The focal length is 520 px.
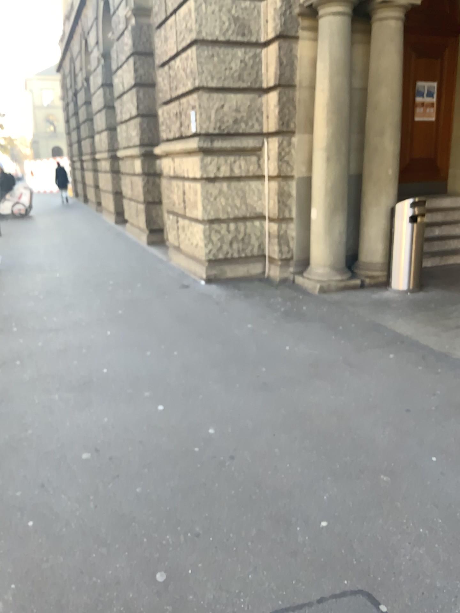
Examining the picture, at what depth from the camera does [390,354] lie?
403cm

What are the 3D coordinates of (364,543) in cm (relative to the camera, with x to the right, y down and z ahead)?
(55, 100, 211)

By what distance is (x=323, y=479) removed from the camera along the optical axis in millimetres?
2531

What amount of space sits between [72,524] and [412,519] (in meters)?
1.48

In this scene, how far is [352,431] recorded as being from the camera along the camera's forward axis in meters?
2.96

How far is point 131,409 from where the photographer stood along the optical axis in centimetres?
327

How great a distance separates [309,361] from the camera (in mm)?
3967

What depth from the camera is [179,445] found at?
112 inches

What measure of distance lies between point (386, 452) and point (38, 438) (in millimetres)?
1930

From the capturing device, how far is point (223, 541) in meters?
2.13

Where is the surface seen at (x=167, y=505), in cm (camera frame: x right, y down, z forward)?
(-28, 94, 235)

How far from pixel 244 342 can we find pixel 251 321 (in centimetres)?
55

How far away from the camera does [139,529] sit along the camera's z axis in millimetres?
2201

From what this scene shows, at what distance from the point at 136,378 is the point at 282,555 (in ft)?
6.38

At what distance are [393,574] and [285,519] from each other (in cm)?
48

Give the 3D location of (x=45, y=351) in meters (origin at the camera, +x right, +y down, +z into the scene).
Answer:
(-1.51, 0.43, 4.24)

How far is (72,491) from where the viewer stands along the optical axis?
8.06ft

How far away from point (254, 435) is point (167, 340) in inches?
66.9
